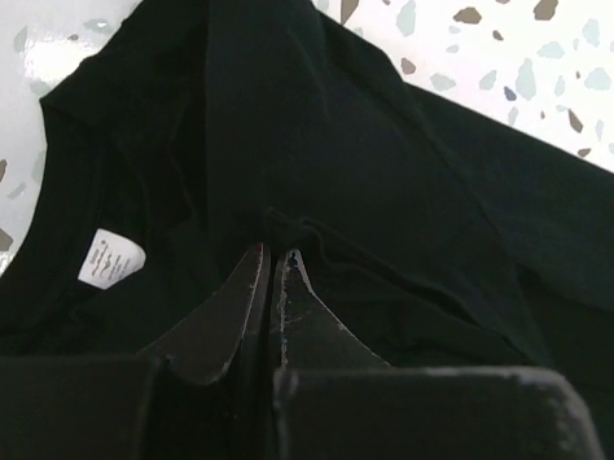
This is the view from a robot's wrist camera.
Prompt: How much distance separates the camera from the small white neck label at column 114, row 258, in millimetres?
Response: 263 mm

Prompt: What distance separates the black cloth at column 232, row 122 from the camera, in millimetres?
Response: 243 mm

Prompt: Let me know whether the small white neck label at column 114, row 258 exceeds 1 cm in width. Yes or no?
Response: Yes

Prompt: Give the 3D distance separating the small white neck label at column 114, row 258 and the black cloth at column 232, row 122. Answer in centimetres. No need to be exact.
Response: 10 cm

